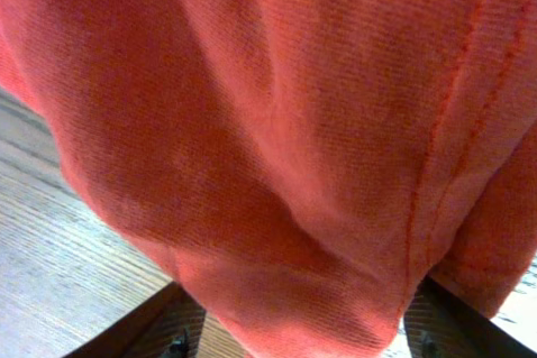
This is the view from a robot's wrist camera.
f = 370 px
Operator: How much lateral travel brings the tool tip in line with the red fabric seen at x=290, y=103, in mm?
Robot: It comes to 2 mm to the left.
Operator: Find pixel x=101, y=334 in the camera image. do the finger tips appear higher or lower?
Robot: The finger tips are higher in the camera image.
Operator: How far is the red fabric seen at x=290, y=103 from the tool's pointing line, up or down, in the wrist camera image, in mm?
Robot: It's 53 mm up.
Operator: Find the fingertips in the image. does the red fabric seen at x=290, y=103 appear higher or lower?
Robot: The red fabric seen at x=290, y=103 is higher in the image.
